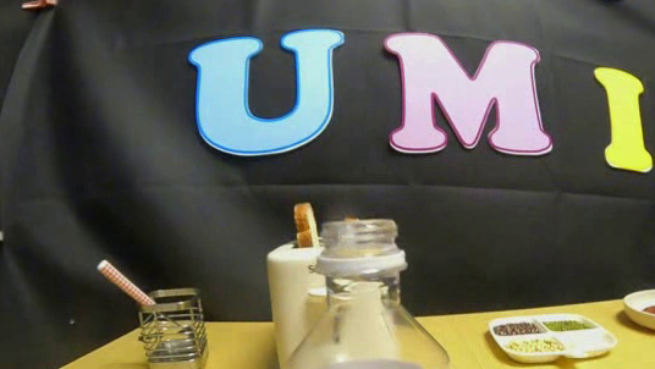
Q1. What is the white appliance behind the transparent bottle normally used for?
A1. Toasting bread.

Q2. I wonder if the white container at 295,302 is further away from the camera than the point at 183,328. Return a boolean.
A2. false

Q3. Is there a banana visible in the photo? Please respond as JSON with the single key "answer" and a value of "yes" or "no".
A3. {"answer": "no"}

Q4. Which is the more distant of the point at 192,362 and the point at 444,219? Answer in a sentence.
A4. The farther one is the point at 444,219.

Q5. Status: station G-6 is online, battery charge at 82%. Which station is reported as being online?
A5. Station G-6.

Q6. Between the point at 115,225 and the point at 230,265, what's the distance in mm? Tell me briefly.
A6. About 257 millimetres, straight-line.

Q7. Tell me the distance from the viewpoint to the point at 115,225. In mm, please. Answer in a sentence.
A7. I'd say 712 millimetres.

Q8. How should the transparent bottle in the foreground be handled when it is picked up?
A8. Gently, keeping it upright.

